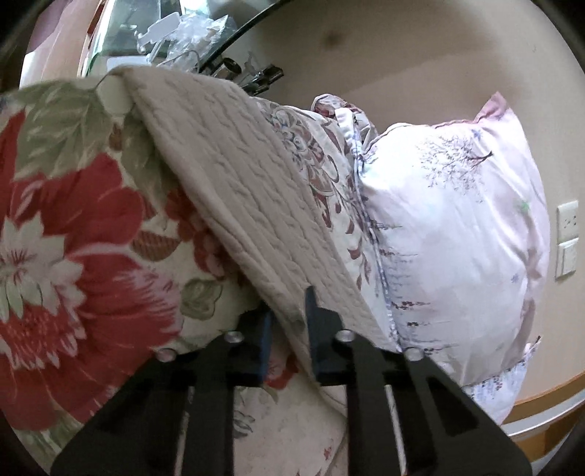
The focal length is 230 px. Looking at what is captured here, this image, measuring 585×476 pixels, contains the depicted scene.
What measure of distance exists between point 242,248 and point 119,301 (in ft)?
0.189

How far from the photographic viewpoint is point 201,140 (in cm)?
9.7

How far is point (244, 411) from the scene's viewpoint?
91 millimetres

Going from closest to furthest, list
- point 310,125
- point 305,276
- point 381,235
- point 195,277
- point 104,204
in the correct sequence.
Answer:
point 104,204 → point 195,277 → point 305,276 → point 310,125 → point 381,235

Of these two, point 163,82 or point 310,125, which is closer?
point 163,82

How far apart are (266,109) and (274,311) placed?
0.153 meters

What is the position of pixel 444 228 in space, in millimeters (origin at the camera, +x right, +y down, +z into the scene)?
(197, -14, 241)

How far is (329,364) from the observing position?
2.73 inches

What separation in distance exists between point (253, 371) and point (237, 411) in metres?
0.051

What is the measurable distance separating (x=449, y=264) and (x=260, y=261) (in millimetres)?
266

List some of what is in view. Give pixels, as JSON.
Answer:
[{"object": "floral quilt", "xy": [73, 238]}, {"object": "wall switch", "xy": [566, 241]}, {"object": "cluttered glass-topped table", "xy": [164, 33]}]

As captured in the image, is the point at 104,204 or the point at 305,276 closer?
the point at 104,204

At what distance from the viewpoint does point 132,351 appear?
6.0 centimetres

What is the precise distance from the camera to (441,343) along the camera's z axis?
10.75 inches

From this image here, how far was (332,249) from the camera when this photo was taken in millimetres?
171

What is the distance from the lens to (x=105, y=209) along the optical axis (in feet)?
0.204

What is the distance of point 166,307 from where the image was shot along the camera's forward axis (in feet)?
0.250

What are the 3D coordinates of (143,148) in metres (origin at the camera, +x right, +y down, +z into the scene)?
(-0.065, -0.040, 0.078)
